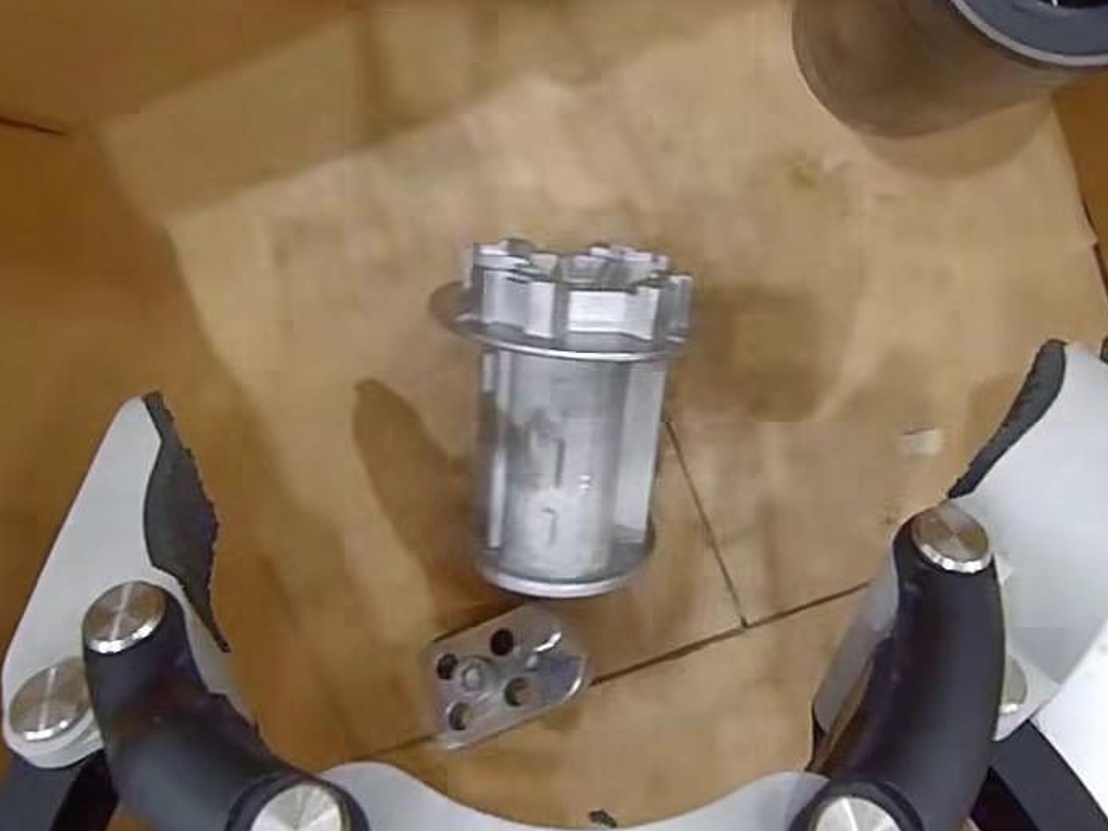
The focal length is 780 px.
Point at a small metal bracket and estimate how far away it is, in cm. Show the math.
Location: (520, 664)
Edge pixels: (431, 702), (576, 642)
Span in pixels = sqrt((576 - 431)^2 + (702 - 642)^2) = 157 px
Physical span: about 3.6 cm
Depth = focal length * physical span / span in pixels = 780 * 3.6 / 157 = 17.9 cm
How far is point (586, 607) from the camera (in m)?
0.191
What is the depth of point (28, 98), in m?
0.156
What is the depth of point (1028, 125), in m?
0.178
